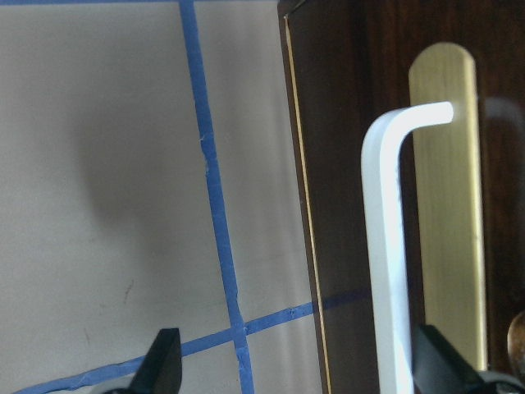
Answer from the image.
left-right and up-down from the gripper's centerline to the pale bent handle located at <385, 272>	Right: 3.1 centimeters / up: 3.3 centimeters.
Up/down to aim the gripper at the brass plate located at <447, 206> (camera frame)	Up.
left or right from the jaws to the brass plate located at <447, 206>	Right.
